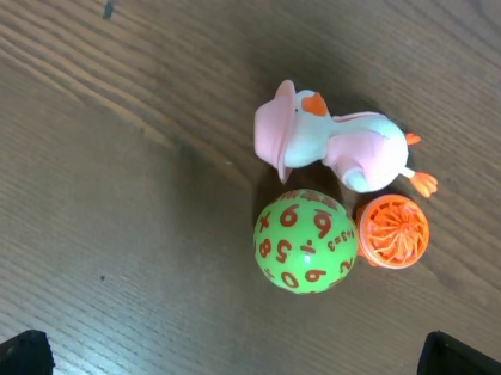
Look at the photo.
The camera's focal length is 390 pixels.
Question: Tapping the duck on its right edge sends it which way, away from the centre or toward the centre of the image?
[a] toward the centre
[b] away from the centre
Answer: a

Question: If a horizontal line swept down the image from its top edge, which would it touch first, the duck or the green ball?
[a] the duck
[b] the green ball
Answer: a

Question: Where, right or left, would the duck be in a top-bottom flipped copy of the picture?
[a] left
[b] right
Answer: b

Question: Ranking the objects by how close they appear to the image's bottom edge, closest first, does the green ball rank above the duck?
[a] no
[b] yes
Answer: b

